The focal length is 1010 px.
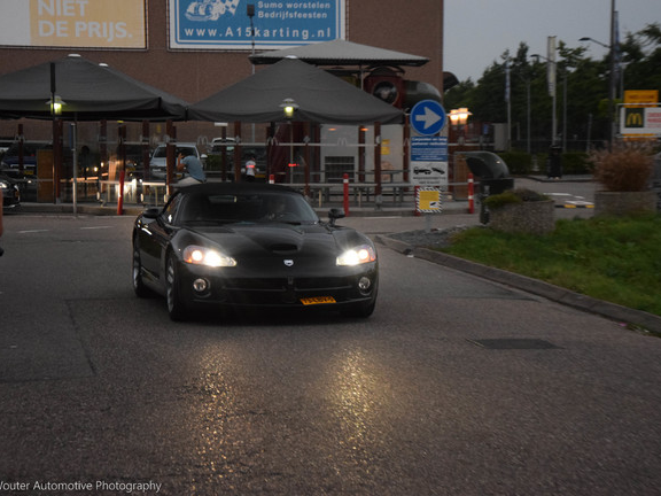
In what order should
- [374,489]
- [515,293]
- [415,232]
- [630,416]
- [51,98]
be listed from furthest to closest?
1. [51,98]
2. [415,232]
3. [515,293]
4. [630,416]
5. [374,489]

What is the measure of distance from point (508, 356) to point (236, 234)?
2847 millimetres

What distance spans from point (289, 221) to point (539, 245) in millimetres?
6780

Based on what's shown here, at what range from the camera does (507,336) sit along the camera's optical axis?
8932 mm

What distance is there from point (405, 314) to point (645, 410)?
13.6ft

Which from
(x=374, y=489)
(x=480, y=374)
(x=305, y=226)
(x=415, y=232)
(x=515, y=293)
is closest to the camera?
(x=374, y=489)

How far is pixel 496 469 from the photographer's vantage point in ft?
15.8

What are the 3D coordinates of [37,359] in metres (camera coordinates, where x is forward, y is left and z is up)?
(7.39, 2.14, -0.82)

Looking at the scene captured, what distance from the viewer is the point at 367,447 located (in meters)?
5.15

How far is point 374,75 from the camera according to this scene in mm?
33827

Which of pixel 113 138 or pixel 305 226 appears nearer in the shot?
pixel 305 226

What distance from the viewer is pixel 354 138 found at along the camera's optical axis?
1298 inches

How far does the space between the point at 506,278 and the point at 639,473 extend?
28.9ft

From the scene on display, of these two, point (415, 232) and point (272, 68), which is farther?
point (272, 68)

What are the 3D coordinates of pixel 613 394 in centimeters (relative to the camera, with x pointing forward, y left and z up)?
(662, -186, -96)

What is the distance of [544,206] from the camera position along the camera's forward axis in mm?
17093

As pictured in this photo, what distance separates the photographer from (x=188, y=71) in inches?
2362

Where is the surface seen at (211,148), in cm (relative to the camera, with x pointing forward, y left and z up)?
(3709, 436, 364)

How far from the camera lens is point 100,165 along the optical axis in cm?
2972

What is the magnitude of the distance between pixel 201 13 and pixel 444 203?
105 ft

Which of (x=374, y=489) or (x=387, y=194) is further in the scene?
(x=387, y=194)

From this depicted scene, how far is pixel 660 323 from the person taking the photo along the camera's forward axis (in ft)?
32.8

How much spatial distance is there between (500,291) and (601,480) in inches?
312
